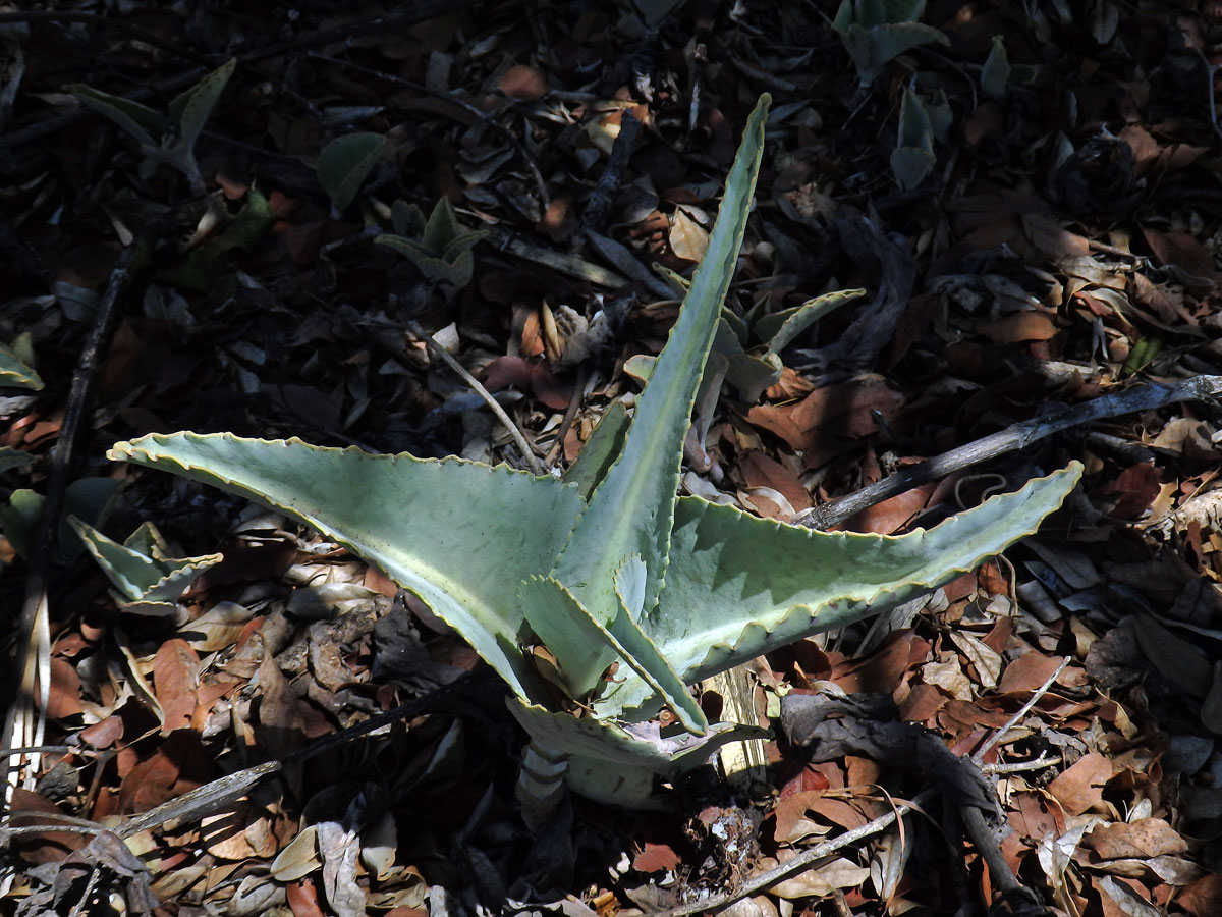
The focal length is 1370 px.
What's the grasp width for the thin stick seen at (482, 393)?
0.6 cm.
I'd like the real length of the upright leaf seen at (662, 418), please.
28.2 cm.
Could you estimate how far the curved leaf seen at (809, 580) is from the camera?
63.2 cm.
Report the depth value at the dead leaf seen at (1135, 839).
79.0 cm.
Which of the thin stick seen at (482, 393) and the upright leaf seen at (662, 418) is the camera farther from?
The thin stick.
